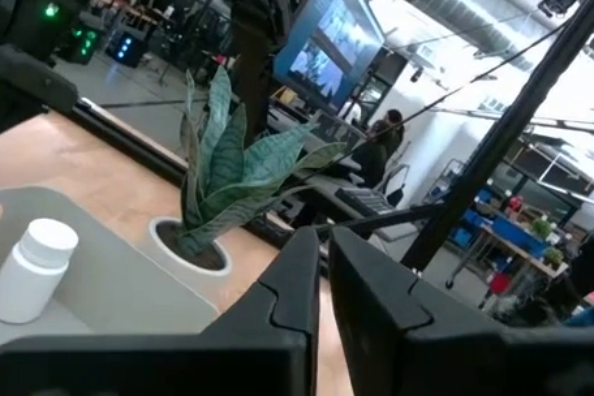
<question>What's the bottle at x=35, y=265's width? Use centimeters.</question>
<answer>About 3.8 cm.</answer>
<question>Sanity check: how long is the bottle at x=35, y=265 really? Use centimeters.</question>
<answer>Maybe 7.9 cm.</answer>
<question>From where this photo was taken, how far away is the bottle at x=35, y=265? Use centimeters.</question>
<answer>It's 29.2 cm away.</answer>
